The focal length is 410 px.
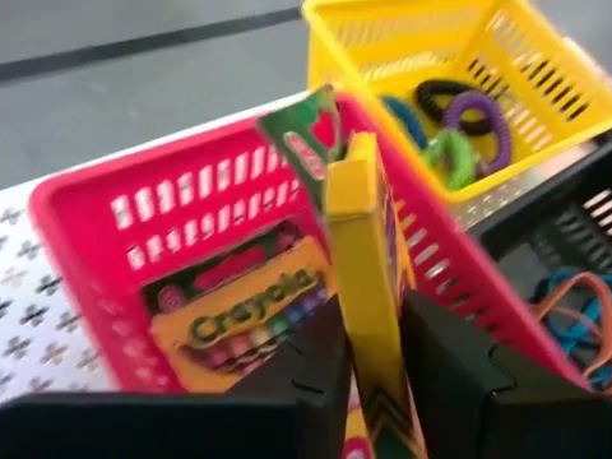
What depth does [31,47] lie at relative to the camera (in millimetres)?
1188

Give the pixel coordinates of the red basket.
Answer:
[96,211]

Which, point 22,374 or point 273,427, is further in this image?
point 22,374

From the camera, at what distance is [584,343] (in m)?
0.195

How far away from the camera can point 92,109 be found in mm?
1126

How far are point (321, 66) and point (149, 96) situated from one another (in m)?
1.125

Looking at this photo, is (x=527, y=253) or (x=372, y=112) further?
(x=527, y=253)

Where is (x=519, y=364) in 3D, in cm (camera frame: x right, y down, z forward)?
(3.5, 2.2, 6.4)

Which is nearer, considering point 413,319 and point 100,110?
point 413,319

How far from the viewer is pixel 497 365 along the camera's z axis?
64 millimetres

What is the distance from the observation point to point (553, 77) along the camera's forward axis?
23.8 centimetres

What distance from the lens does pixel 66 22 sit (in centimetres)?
126.0

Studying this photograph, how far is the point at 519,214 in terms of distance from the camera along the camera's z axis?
0.581 ft

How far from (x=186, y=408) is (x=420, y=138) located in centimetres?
21.6

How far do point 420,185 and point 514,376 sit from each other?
0.316 ft

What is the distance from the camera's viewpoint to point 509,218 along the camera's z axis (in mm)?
164

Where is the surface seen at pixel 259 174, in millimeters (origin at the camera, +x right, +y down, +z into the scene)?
(-18, -22, 164)

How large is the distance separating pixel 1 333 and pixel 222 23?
145.9 centimetres
